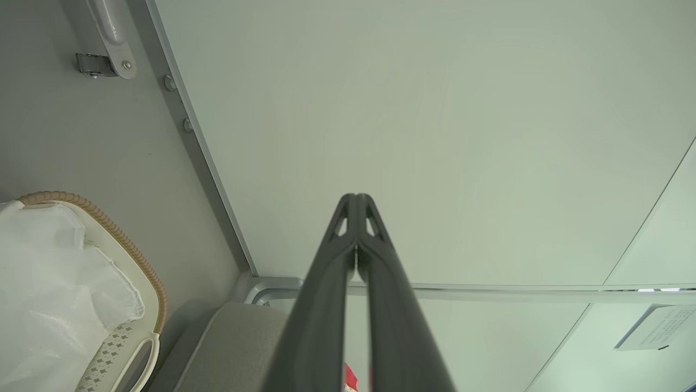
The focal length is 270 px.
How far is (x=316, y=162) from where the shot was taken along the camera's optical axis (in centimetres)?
65.4

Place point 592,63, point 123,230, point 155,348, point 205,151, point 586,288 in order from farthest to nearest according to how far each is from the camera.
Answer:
point 586,288 → point 205,151 → point 123,230 → point 592,63 → point 155,348

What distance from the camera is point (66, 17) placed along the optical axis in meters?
0.406

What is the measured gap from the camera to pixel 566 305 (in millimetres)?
808

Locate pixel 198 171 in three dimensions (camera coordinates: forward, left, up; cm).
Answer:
(74.3, 42.0, 4.5)

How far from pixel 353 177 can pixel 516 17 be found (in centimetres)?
44.3

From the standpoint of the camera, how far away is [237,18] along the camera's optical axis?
1.641ft

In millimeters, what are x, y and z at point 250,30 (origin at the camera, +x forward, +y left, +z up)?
(509, 188, 303)

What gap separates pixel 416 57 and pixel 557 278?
29.86 inches

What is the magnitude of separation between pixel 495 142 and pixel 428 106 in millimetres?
169

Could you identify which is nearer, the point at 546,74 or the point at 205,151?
the point at 546,74

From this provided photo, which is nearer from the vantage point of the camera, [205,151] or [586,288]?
[205,151]

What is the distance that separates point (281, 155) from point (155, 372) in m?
0.561

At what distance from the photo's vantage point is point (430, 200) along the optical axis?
0.676 metres

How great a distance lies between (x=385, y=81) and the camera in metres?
0.537

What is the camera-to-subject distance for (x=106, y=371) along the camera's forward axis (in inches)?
15.00

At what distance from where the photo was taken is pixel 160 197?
0.610m

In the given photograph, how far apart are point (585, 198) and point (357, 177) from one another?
1.767ft

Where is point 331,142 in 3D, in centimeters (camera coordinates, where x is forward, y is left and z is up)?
(62.2, 3.7, 10.3)

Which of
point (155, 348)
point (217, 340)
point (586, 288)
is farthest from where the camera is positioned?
point (586, 288)

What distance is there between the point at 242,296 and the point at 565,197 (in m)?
1.000

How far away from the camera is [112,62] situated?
42.9 centimetres
